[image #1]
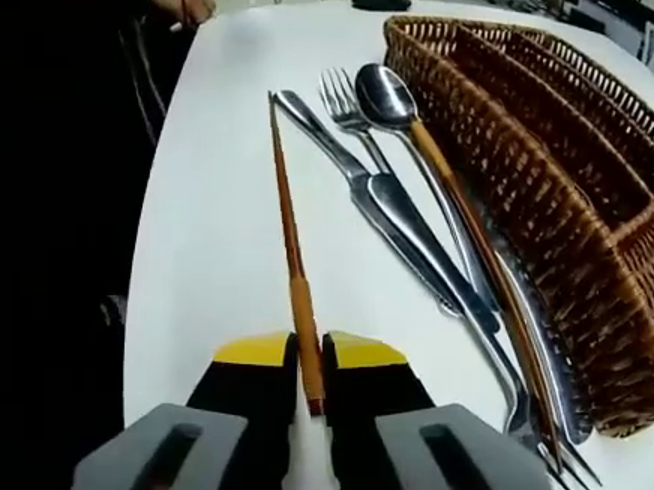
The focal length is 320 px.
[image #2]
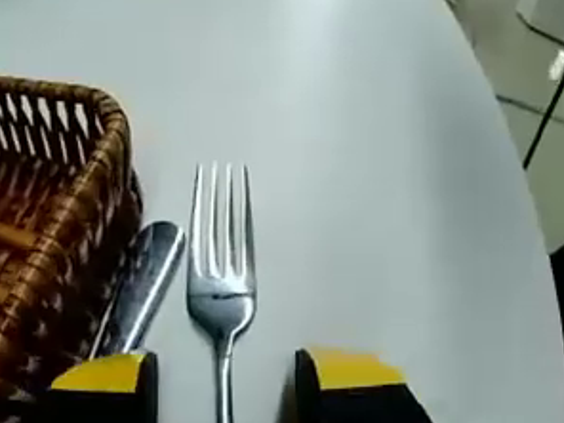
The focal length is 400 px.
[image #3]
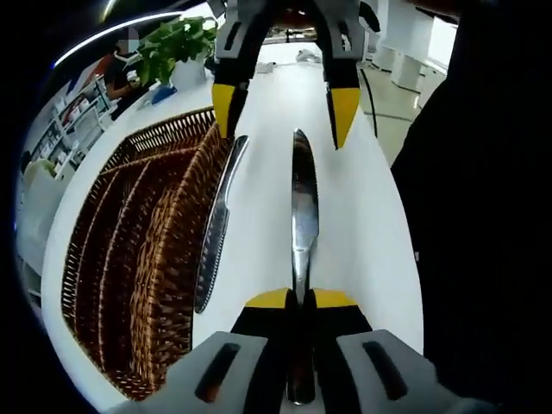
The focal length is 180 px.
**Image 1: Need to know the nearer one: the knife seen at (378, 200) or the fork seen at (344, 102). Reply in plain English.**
Out of the knife seen at (378, 200) and the fork seen at (344, 102), closest to the camera is the knife.

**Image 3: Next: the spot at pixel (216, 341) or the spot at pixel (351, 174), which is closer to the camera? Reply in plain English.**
In the depth comparison of the spot at pixel (216, 341) and the spot at pixel (351, 174), the closer one is the spot at pixel (216, 341).

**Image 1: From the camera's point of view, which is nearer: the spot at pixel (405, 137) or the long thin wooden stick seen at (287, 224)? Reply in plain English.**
Of the spot at pixel (405, 137) and the long thin wooden stick seen at (287, 224), the lower depth value goes to the long thin wooden stick seen at (287, 224).

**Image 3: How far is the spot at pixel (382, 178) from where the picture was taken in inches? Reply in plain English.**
The z-distance from the camera to the spot at pixel (382, 178) is 7.5 inches.

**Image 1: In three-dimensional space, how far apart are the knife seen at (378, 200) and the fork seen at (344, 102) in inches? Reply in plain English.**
Between the knife seen at (378, 200) and the fork seen at (344, 102), the distance is 4.2 inches.

